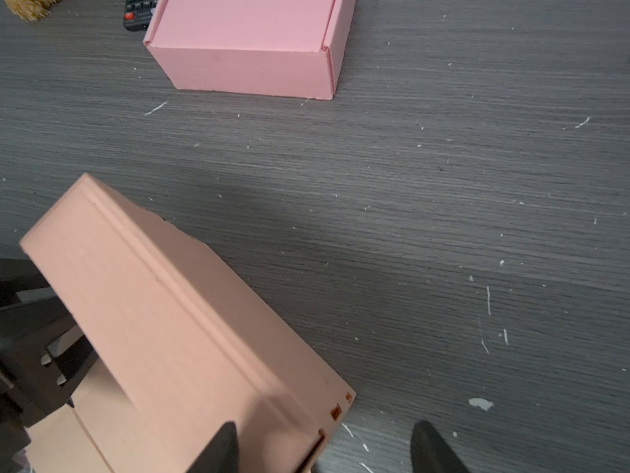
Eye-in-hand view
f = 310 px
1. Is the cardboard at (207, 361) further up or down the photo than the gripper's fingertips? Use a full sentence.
In the photo, the cardboard at (207, 361) appears further up.
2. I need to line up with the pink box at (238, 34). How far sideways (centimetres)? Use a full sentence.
The lateral offset of the pink box at (238, 34) from the gripper fingertips is 6.3 cm left.
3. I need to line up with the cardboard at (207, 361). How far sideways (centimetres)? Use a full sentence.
The lateral offset of the cardboard at (207, 361) from the gripper fingertips is 4.2 cm left.
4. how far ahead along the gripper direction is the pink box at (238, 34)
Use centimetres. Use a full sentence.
Along the gripper's pointing direction, the pink box at (238, 34) lies ahead of the fingertips by 21.9 cm.
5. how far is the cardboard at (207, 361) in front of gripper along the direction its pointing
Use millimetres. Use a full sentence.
Along the tool axis, the cardboard at (207, 361) sits beyond the tool tip by 23 mm.
